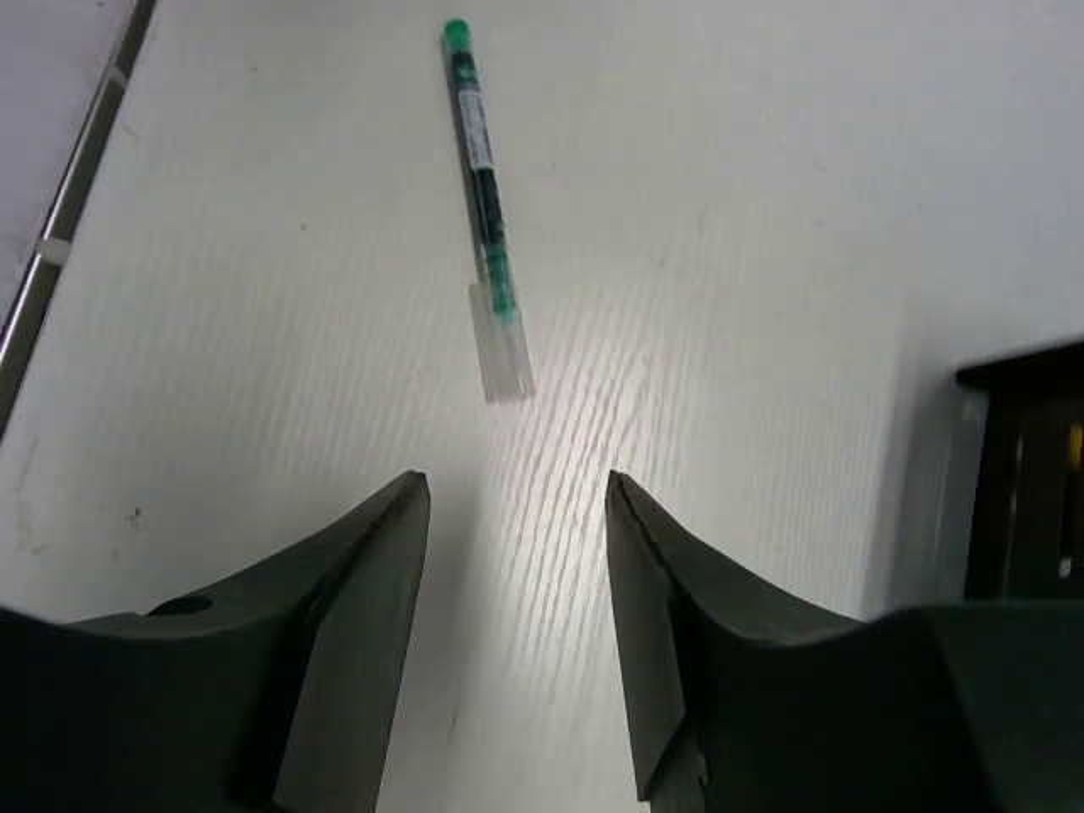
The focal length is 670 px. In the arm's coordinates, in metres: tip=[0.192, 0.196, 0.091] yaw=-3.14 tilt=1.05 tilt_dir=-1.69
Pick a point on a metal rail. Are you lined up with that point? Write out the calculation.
Metal rail: pixel (68, 204)
Where the gripper would land, going straight down: (472, 499)
Error right in the picture: about -0.135 m
Error up in the picture: about 0.093 m
Picture right, in the arm's axes = (cos(yaw), sin(yaw)) = (cos(-3.14), sin(-3.14)) = (-1.000, -0.002)
Picture up, in the arm's axes = (-sin(yaw), cos(yaw)) = (0.002, -1.000)
Move = error right * picture right + error up * picture up = -0.135 * (-1.000, -0.002) + 0.093 * (0.002, -1.000) = (0.135, -0.093) m
New position = tip + move = (0.192, 0.196) + (0.135, -0.093) = (0.327, 0.103) m
Length of the move = sqrt(0.135^2 + (-0.093)^2) = 0.164 m
Lined up (within 0.02 m)? 0.164 >= 0.02, so no
